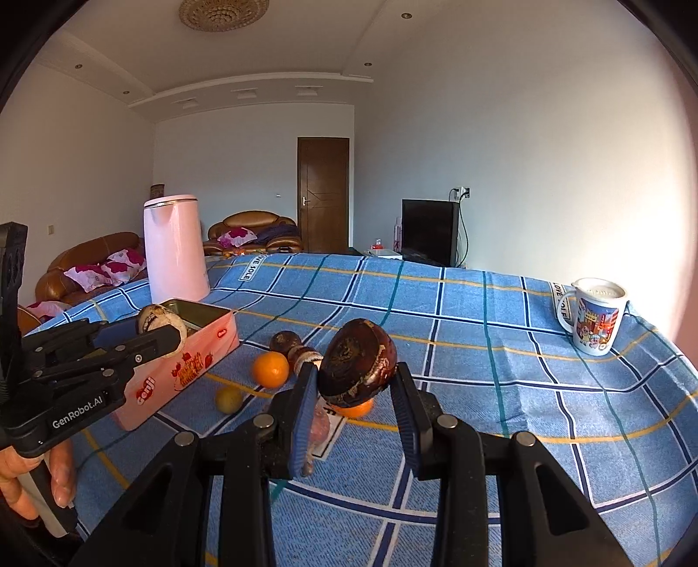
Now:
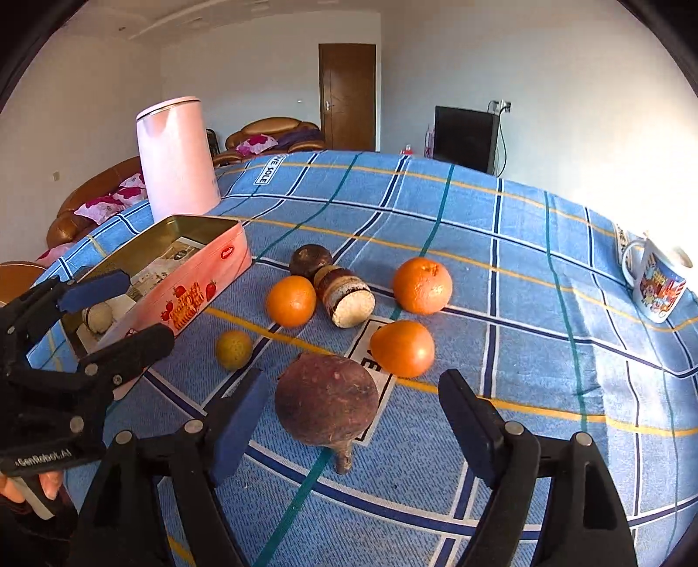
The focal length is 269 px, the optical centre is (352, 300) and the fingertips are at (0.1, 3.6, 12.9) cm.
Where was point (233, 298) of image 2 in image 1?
[226, 368]
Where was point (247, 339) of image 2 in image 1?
[238, 394]
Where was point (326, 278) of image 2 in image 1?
[296, 354]
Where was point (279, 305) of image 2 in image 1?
[262, 371]
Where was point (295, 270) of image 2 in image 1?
[273, 349]
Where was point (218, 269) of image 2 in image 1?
[214, 344]
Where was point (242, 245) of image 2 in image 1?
[232, 329]
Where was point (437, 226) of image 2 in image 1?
[387, 314]
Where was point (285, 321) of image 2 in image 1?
[267, 383]
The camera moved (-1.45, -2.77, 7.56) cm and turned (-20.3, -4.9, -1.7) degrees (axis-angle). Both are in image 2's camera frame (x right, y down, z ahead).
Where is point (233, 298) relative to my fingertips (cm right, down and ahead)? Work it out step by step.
Same point in image 1: (226, 368)
Lens distortion: too large to triangulate
Depth ~ 22.1 cm
Right of the camera ~ -10.5 cm
Down from the camera ~ -0.2 cm
Offset = (right, down, depth) - fingertips = (-10.5, -0.2, 22.1) - (0.1, 3.6, 12.9) = (-10.6, -3.8, 9.2) cm
Between the fingers? no
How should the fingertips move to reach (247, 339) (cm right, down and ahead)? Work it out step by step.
Same point in image 1: (238, 394)
Lens distortion: too large to triangulate
Depth ~ 16.6 cm
Right of the camera ~ -6.9 cm
Down from the camera ~ 2.6 cm
Offset = (right, down, depth) - fingertips = (-6.9, 2.6, 16.6) - (0.1, 3.6, 12.9) = (-7.0, -1.0, 3.7) cm
Between the fingers? no
